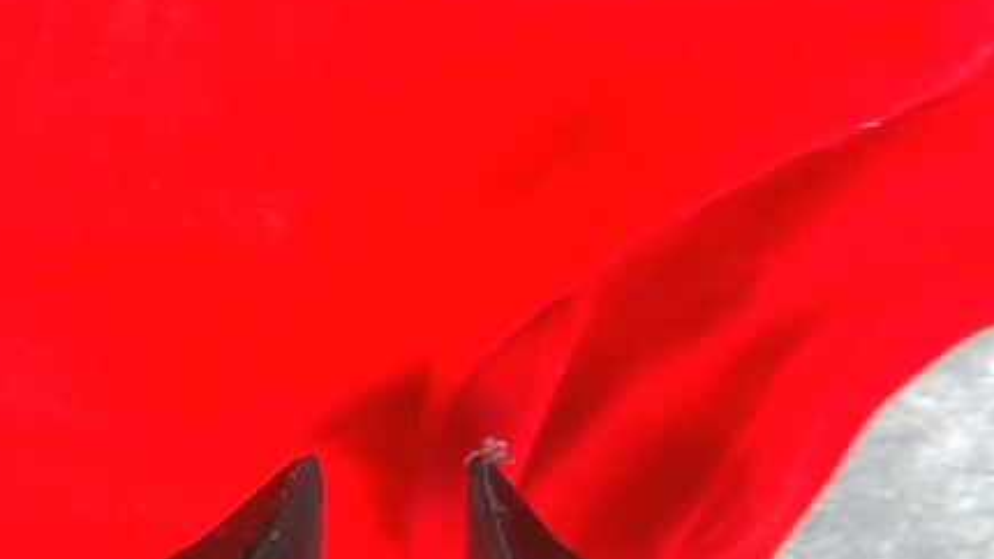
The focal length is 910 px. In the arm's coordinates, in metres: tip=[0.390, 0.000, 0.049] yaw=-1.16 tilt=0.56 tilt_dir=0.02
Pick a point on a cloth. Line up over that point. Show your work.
Cloth: pixel (123, 167)
Going straight down, the gripper lands at: (360, 409)
Offset right in the image ≈ -0.039 m
Offset up in the image ≈ 0.049 m
Image right, in the arm's axes = (cos(yaw), sin(yaw)) = (cos(-1.16), sin(-1.16)) = (0.399, -0.917)
Image up, in the arm's axes = (-sin(yaw), cos(yaw)) = (0.917, 0.399)
Move = offset right * image right + offset up * image up = -0.039 * (0.399, -0.917) + 0.049 * (0.917, 0.399) = (0.029, 0.055) m
New position = tip + move = (0.390, 0.000) + (0.029, 0.055) = (0.419, 0.055) m
Distance to move = sqrt(0.029^2 + 0.055^2) = 0.062 m
Lined up before the move (within 0.02 m)? 0.062 >= 0.02, so no
